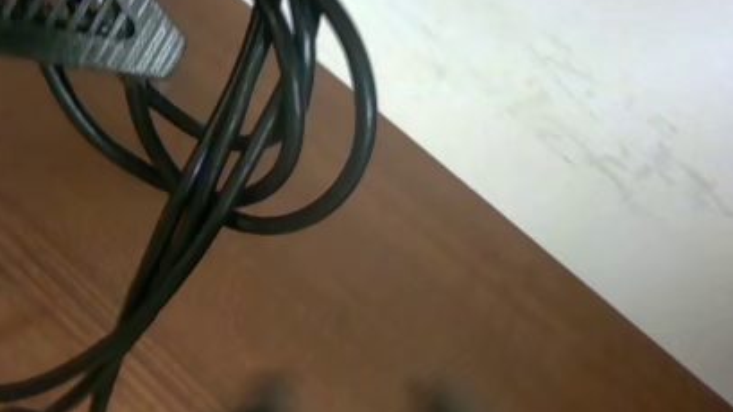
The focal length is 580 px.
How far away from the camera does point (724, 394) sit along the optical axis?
0.708 m

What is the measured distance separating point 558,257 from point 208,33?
1.590ft

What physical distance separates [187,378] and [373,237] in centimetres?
23.5

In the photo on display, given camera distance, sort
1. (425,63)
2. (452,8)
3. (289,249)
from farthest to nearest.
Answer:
(425,63)
(452,8)
(289,249)

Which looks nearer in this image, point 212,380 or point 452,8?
point 212,380

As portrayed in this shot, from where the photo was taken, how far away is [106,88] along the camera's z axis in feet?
1.772

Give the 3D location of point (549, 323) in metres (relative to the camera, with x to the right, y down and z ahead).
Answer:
(0.201, 0.129, 0.645)

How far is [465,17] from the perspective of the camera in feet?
1.933

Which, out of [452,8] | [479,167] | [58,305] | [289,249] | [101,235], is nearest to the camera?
[58,305]

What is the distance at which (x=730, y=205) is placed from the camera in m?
0.575

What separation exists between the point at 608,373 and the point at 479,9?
16.35 inches

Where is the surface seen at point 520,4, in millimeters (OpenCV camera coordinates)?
(148, -194, 558)

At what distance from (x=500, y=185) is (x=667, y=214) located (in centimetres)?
17.7

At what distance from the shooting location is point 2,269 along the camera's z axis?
41.5 centimetres

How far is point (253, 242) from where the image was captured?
0.526 m

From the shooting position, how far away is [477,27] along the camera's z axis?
0.589 metres

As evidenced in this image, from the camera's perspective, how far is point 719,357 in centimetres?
68.1

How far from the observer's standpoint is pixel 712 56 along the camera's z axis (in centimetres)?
51.0

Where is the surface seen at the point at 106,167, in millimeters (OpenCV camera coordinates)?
(-224, -33, 497)

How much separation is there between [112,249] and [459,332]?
331 mm

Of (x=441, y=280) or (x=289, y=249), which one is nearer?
(x=289, y=249)

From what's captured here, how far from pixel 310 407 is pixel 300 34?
0.376 metres

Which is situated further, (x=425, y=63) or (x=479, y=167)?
(x=479, y=167)
